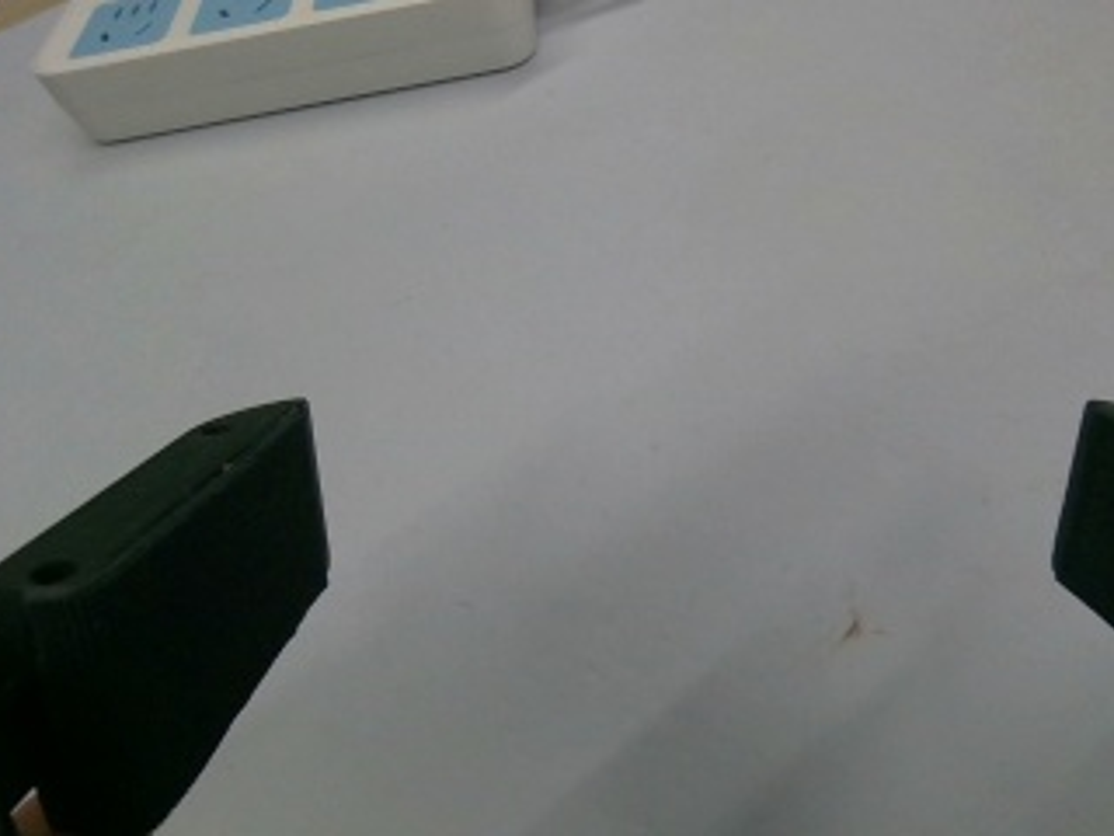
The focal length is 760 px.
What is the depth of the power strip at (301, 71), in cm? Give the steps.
Physical span ≈ 14.7 cm
Endpoints: (36, 71), (496, 71)
Span in pixels = 496 - 36 = 460 px
Distance from the camera = focal length · physical span / span in pixels = 760 · 14.7 / 460 = 24.3 cm
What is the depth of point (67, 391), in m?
0.204
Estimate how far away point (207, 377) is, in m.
0.199
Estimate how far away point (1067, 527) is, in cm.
9.2
